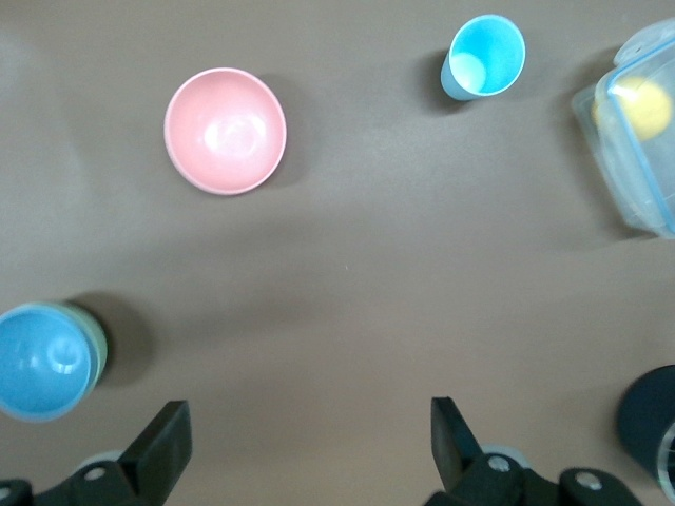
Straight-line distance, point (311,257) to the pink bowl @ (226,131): 18.5 cm.
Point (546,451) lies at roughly 56.8 cm from the camera.
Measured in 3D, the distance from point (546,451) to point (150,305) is 58.2 cm.
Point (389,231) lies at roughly 51.7 cm from the camera.
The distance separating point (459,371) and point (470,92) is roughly 35.3 cm.
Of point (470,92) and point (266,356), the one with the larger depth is point (266,356).
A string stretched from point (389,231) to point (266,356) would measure 23.5 cm.
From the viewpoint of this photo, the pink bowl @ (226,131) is 48.7 cm away.
